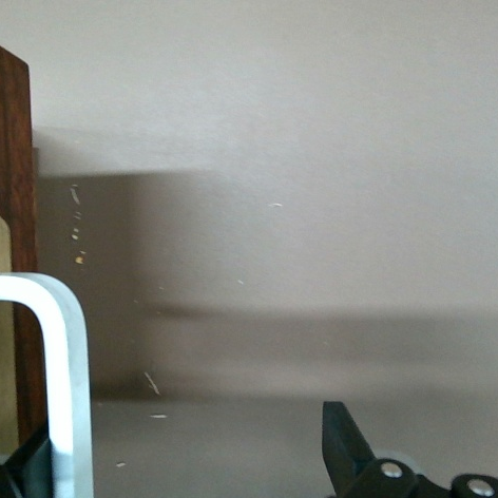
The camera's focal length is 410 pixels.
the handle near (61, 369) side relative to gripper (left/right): Left
